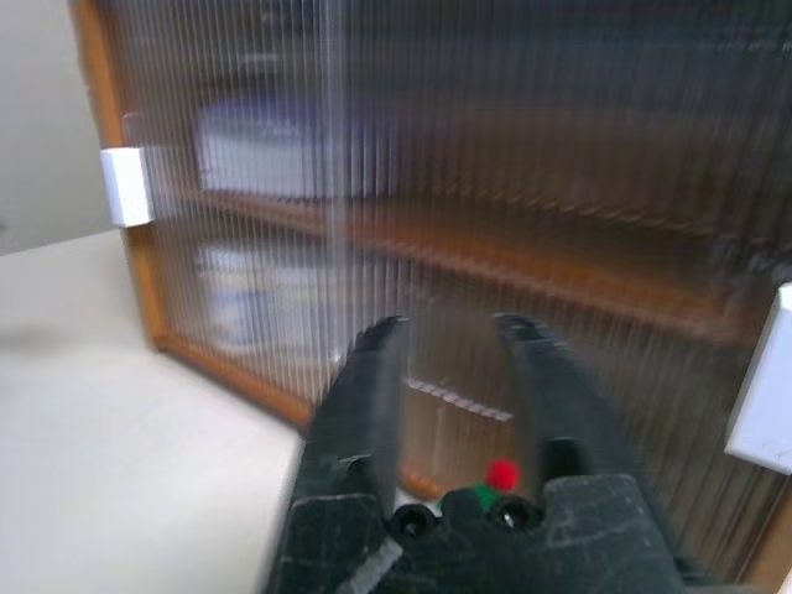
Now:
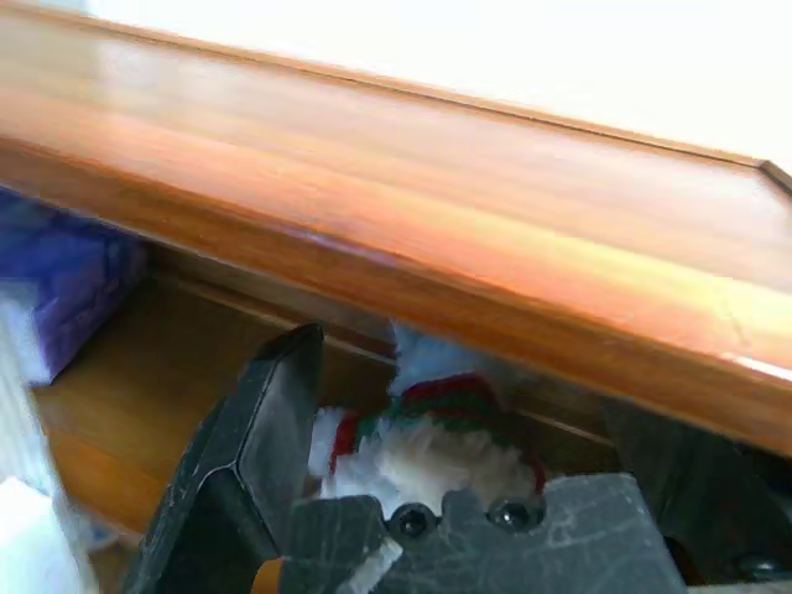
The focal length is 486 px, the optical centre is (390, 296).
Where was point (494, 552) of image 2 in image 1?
on the gripper
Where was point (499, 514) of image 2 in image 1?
on the gripper
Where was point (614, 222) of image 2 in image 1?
out of view
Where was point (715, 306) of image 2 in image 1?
out of view
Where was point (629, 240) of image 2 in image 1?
out of view
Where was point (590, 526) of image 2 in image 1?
on the gripper
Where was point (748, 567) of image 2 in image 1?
on the gripper
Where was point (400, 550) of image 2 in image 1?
on the gripper
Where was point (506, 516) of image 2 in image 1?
on the gripper
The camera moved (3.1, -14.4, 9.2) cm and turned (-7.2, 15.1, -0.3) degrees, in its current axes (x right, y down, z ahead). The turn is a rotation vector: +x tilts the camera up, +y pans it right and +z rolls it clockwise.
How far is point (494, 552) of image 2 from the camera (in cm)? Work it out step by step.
In image 1: it moves with the camera, so can't triangulate
Depth ~ 6.0 cm
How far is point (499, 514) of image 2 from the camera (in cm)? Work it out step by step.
In image 1: it moves with the camera, so can't triangulate
Depth ~ 6.5 cm
